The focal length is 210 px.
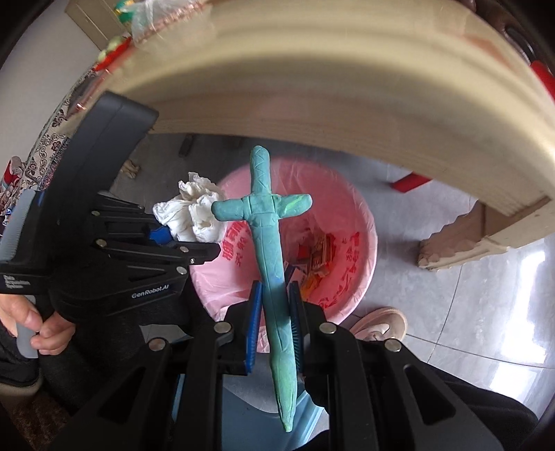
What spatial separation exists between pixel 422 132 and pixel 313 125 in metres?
0.092

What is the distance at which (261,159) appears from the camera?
14.9cm

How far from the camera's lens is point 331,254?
0.453 meters

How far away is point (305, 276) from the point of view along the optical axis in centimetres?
46.1

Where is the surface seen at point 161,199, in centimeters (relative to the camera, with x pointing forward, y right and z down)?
(71.9, -42.6, -13.2)

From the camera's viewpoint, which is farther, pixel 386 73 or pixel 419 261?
pixel 419 261

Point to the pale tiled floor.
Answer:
(469, 298)

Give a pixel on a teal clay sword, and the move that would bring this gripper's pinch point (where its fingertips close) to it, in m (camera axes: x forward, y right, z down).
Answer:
[268,239], offset (-0.002, -0.005, -0.034)

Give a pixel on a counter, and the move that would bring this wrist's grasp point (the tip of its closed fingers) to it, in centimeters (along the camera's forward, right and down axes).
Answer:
(329,86), offset (-2.5, 3.2, -12.7)

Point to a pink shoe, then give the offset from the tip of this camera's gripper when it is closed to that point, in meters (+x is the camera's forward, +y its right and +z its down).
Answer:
[382, 326], offset (0.242, 0.221, 0.154)

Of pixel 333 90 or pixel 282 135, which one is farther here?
pixel 282 135

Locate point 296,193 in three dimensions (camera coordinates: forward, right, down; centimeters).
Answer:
(35.5, 3.6, -7.0)

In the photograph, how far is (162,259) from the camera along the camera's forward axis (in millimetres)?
119

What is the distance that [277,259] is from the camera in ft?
0.409

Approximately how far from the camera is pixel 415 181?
0.420 m

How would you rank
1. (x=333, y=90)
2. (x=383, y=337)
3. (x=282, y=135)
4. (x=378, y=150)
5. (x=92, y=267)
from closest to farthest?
(x=92, y=267), (x=333, y=90), (x=378, y=150), (x=282, y=135), (x=383, y=337)

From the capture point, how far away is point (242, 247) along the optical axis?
1.384 ft

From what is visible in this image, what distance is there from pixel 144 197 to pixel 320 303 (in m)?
0.795

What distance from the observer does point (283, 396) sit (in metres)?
0.107

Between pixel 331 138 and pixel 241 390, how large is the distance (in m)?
0.614

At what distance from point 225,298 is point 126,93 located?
310 millimetres
